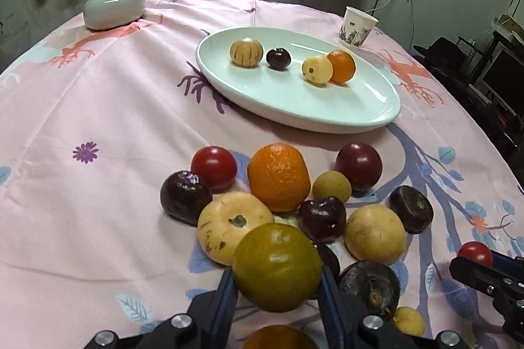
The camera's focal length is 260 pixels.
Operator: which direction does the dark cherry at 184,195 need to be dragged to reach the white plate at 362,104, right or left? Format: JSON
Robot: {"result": "right"}
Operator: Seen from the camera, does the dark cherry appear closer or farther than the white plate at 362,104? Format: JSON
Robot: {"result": "closer"}
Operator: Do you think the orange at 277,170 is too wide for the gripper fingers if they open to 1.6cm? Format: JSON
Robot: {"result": true}
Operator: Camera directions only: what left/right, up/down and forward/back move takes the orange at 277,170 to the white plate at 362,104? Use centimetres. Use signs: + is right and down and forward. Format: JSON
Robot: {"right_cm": 10.9, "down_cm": -10.6, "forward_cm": 14.0}
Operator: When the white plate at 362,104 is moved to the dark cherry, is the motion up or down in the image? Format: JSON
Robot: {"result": "down"}
